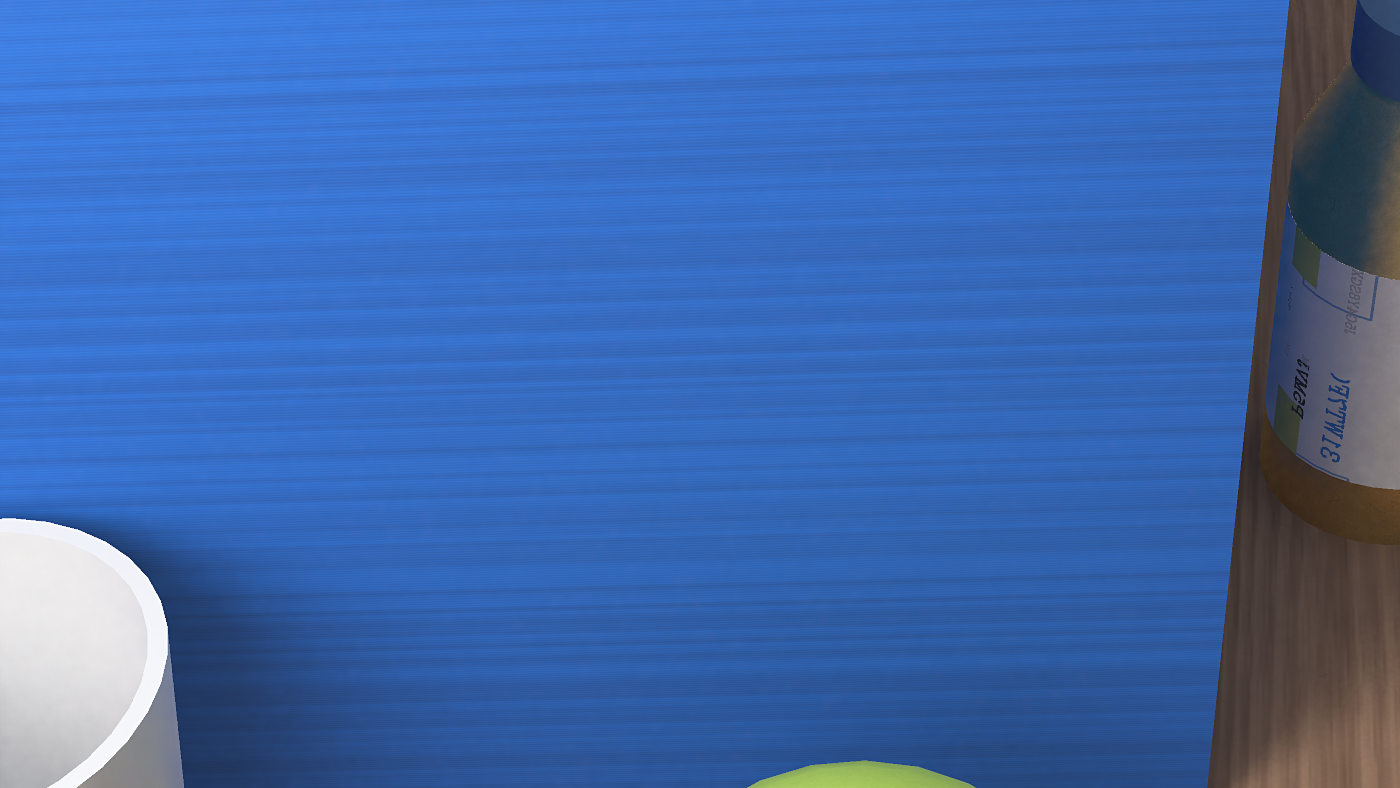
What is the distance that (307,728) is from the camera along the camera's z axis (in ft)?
1.512

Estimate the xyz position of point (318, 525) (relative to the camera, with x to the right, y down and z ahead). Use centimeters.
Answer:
(-6.1, 2.1, 42.7)

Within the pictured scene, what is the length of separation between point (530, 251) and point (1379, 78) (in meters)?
0.161

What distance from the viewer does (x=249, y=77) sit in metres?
0.369

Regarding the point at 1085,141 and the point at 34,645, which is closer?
the point at 1085,141

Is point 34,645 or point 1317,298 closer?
point 34,645

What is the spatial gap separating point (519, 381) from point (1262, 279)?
0.227m

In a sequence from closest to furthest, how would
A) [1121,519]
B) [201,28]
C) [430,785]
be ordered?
[201,28], [1121,519], [430,785]

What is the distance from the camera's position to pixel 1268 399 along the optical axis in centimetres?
52.0

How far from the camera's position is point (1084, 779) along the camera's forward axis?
0.465 meters

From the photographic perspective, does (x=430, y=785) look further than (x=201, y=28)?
Yes

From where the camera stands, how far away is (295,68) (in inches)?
14.48

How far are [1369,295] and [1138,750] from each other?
9.2cm

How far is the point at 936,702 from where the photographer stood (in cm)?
45.2

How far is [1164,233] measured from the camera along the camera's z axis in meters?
0.384

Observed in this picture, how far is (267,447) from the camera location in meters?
0.416

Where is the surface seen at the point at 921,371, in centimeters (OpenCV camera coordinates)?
(3.3, -0.3, 40.2)

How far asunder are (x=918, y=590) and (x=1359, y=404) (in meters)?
0.109

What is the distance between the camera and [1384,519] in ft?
1.675

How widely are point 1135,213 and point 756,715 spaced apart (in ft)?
0.399

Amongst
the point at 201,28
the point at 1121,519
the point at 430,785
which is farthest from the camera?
the point at 430,785

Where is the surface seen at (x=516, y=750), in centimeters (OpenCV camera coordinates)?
(-3.2, 6.2, 46.3)

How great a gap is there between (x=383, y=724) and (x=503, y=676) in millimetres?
25
